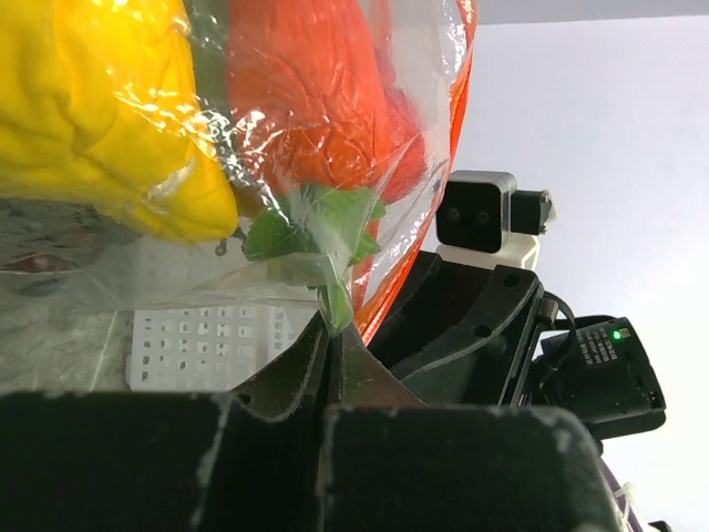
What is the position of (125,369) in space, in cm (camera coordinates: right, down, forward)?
(-14.2, 6.3, 27.0)

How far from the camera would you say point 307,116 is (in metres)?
0.100

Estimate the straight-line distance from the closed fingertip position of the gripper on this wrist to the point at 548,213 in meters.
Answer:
0.158

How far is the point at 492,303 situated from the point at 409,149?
99 mm

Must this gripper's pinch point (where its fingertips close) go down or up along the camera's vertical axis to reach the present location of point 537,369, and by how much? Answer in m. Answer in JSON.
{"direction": "down", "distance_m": 0.042}

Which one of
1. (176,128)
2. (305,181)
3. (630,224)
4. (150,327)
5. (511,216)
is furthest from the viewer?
(630,224)

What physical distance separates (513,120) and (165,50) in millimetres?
774

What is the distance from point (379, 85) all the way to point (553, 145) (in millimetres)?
729

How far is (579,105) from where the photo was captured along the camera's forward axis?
0.736 meters

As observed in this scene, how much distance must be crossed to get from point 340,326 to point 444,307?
0.339 ft

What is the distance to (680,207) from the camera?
70.3cm

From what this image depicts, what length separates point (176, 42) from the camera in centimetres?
8.1

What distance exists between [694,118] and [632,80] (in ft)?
0.380

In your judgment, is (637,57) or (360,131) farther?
(637,57)

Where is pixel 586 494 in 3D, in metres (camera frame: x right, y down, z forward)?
(0.016, 0.016, 0.029)

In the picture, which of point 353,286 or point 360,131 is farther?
point 353,286

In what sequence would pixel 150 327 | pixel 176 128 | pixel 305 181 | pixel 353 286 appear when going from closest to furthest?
pixel 176 128
pixel 305 181
pixel 353 286
pixel 150 327

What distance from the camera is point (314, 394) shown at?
8.0cm

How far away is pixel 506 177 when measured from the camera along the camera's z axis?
23.9 cm

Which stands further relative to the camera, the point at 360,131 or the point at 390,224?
the point at 390,224

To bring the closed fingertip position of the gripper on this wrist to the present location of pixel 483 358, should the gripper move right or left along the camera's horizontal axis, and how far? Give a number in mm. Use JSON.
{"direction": "right", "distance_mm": 67}

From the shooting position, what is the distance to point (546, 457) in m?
0.031

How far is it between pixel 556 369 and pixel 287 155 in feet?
0.717

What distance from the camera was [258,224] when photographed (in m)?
0.108

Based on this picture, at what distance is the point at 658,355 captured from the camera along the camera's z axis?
2.279 ft

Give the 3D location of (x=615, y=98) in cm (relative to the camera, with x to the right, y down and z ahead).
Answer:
(44.6, -29.0, 72.8)

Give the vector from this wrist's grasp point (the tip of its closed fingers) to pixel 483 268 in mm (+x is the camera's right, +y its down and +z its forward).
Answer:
(74, -18, 76)
